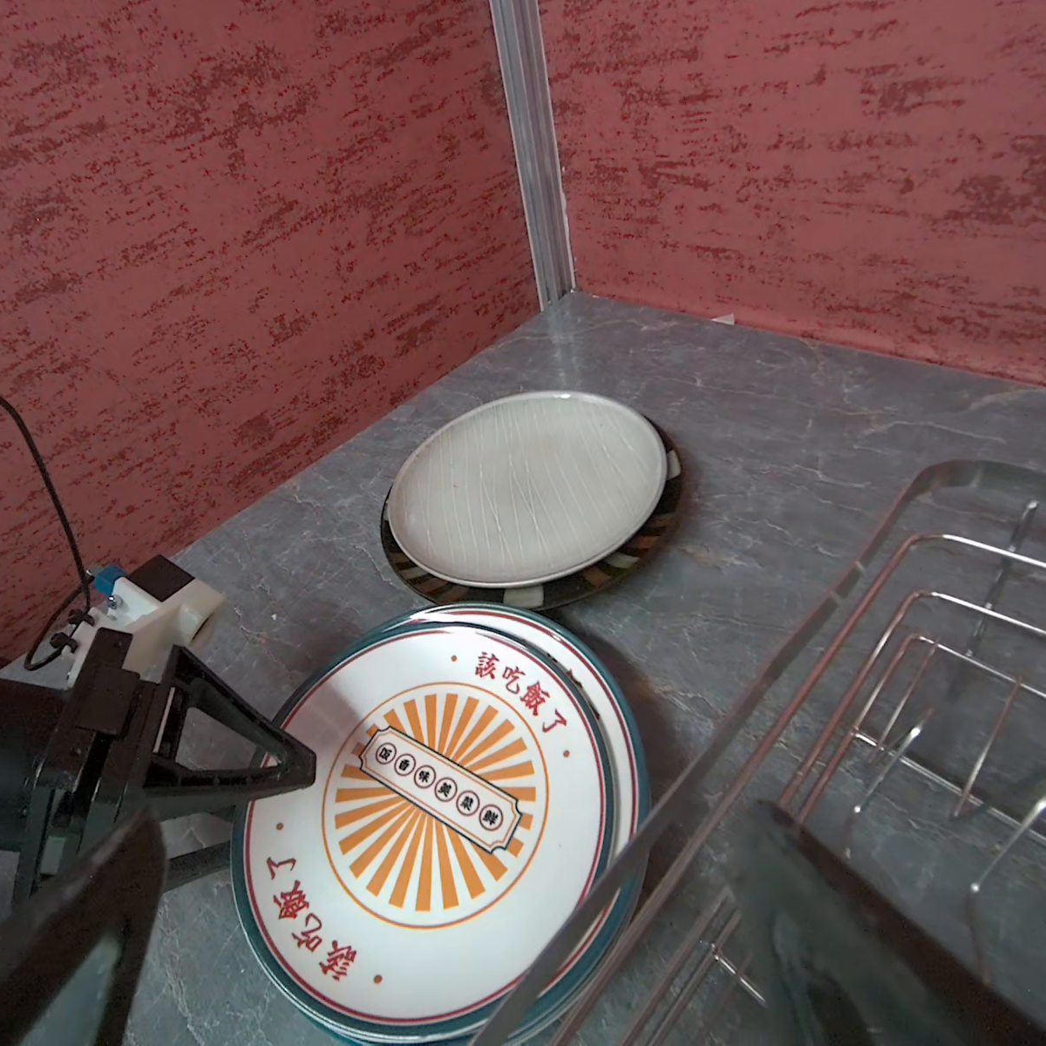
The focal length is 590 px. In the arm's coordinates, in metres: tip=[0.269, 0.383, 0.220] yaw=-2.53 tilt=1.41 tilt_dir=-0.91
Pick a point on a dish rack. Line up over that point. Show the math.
Dish rack: pixel (1018, 713)
Spot straight below the gripper: below the image
Offset right in the image ~ 0.216 m
Offset up in the image ~ 0.113 m
Image right, in the arm's axes = (cos(yaw), sin(yaw)) = (cos(-2.53), sin(-2.53)) = (-0.819, -0.574)
Image up, in the arm's axes = (-sin(yaw), cos(yaw)) = (0.574, -0.819)
Move = offset right * image right + offset up * image up = 0.216 * (-0.819, -0.574) + 0.113 * (0.574, -0.819) = (-0.112, -0.217) m
Target = tip + move = (0.269, 0.383) + (-0.112, -0.217) = (0.157, 0.166) m
Length of the move = sqrt((-0.112)**2 + (-0.217)**2) = 0.244 m
Lined up before the move (within 0.02 m)? 0.244 >= 0.02, so no
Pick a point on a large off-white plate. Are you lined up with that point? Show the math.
Large off-white plate: pixel (530, 488)
Spot straight below the gripper: below the image
Offset right in the image ~ 0.024 m
Offset up in the image ~ 0.324 m
Image right, in the arm's axes = (cos(yaw), sin(yaw)) = (cos(-2.53), sin(-2.53)) = (-0.819, -0.574)
Image up, in the arm's axes = (-sin(yaw), cos(yaw)) = (0.574, -0.819)
Move = offset right * image right + offset up * image up = 0.024 * (-0.819, -0.574) + 0.324 * (0.574, -0.819) = (0.166, -0.279) m
Target = tip + move = (0.269, 0.383) + (0.166, -0.279) = (0.435, 0.104) m
Length of the move = sqrt(0.166**2 + (-0.279)**2) = 0.325 m
Lined up (within 0.02 m)? 0.325 >= 0.02, so no
